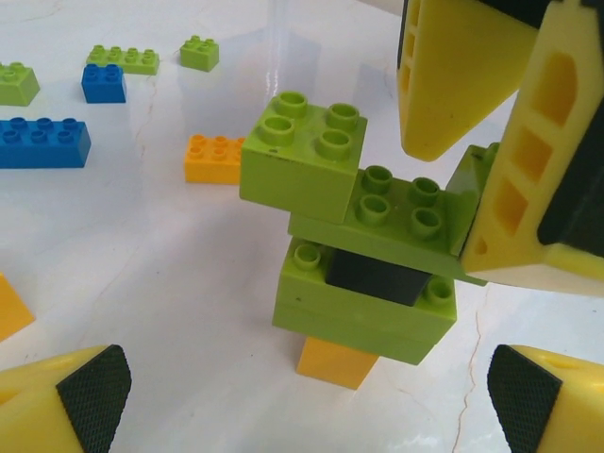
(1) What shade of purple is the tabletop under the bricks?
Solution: It isn't purple; it's white.
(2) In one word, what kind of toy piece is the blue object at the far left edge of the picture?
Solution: Brick
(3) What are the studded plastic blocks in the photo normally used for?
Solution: Building toy structures
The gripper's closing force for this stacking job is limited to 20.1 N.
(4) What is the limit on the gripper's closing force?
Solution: 20.1 N
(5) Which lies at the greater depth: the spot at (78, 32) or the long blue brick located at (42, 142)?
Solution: The spot at (78, 32)
